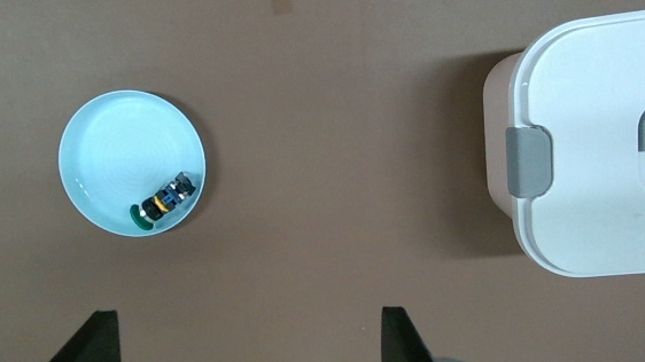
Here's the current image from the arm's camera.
<question>Should the gripper move to the right or to the left in order to pull away from the white box at (587, 158)?</question>
<answer>left</answer>
<question>camera-relative depth of the white box at (587, 158) versus the light blue plate at (117, 151): farther or closer?</question>
<answer>closer</answer>
<question>In terms of the image's left and right, which way does the light blue plate at (117, 151) go to reach the white box at (587, 158)?</question>
<answer>right</answer>
